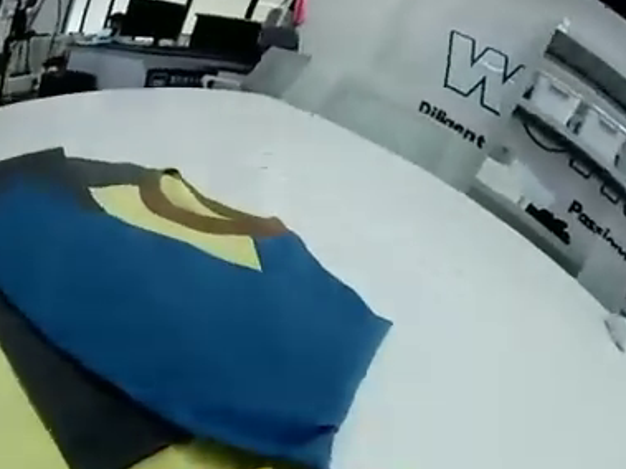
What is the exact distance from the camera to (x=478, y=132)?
2250 mm

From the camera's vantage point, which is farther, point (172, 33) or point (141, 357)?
point (172, 33)

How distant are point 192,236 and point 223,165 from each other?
0.17 metres

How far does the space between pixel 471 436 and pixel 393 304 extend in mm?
119

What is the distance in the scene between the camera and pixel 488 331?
0.960 feet

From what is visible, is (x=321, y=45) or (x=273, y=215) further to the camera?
(x=321, y=45)

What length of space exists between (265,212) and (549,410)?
315 mm

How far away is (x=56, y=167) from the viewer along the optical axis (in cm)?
26.3

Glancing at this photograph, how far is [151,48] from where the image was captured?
6.722 feet

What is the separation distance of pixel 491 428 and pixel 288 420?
0.15 metres

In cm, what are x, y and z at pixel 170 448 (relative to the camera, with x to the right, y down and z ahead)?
(-5.8, 8.2, 11.1)

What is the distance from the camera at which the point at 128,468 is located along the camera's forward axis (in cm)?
9.5

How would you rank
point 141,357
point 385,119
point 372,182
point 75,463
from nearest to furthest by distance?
point 75,463
point 141,357
point 372,182
point 385,119

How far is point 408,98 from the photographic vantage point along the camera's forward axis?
2404 mm

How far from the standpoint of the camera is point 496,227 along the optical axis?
28.47 inches

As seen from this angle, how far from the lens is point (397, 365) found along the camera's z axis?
205mm

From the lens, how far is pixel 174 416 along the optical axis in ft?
0.37

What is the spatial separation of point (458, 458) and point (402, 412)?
0.04 metres

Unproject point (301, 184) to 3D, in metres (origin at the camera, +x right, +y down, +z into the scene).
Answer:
(-0.014, -0.062, 0.423)

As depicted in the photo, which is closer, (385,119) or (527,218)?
(385,119)

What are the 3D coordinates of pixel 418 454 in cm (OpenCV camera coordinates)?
(5.7, 11.2, 15.0)

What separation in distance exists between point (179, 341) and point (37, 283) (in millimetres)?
92

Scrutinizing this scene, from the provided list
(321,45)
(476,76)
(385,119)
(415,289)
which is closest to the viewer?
(415,289)
